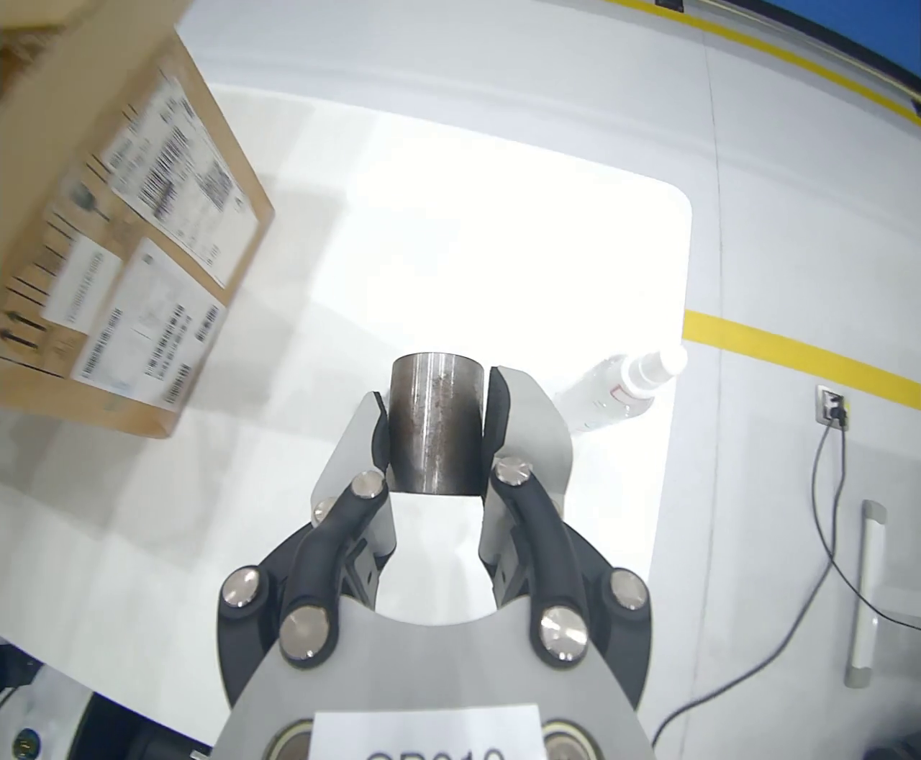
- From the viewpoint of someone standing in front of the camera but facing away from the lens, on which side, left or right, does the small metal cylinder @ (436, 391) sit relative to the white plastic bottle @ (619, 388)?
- Left
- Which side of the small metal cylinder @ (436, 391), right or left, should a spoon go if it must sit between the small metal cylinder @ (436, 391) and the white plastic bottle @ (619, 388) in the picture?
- Right
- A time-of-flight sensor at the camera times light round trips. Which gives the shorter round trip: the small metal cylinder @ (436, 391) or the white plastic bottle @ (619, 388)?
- The small metal cylinder
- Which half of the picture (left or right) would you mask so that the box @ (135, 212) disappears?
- Left
